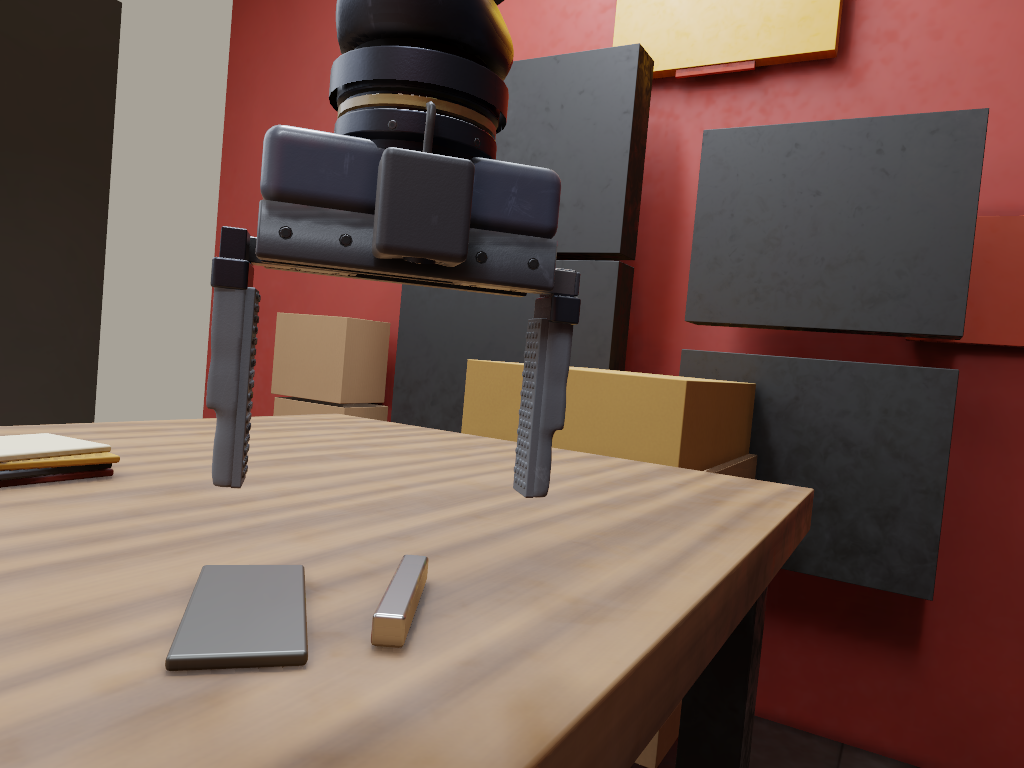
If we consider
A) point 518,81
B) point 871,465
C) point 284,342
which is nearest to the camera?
point 871,465

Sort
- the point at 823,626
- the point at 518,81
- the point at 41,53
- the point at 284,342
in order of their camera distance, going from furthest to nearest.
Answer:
1. the point at 41,53
2. the point at 284,342
3. the point at 518,81
4. the point at 823,626

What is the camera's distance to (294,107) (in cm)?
284.7

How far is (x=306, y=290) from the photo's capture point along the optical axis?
280.5 centimetres

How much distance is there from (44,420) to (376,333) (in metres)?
3.035

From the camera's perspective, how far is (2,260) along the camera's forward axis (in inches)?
158.18

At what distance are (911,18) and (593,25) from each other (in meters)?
0.883

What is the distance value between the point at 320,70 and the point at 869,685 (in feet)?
9.066

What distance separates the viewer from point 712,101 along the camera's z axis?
6.668ft

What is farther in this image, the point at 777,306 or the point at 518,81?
the point at 518,81

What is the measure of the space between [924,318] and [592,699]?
156.5 centimetres

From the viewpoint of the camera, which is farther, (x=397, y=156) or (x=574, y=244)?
(x=574, y=244)

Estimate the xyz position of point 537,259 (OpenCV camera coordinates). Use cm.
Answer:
(1.0, -4.8, 27.7)

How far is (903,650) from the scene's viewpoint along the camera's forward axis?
1.787 m

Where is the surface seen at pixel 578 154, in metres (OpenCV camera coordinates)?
(0.182, -0.628, 1.952)

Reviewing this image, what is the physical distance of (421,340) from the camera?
220.7 cm

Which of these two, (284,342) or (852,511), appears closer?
(852,511)

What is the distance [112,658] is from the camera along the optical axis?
26.5cm

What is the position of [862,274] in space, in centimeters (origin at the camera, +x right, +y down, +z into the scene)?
(78.9, -24.6, 160.6)

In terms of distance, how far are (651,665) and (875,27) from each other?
6.653 ft

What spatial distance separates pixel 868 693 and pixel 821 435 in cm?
72.4

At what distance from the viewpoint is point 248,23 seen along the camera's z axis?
298.3cm

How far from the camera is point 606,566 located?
443 mm
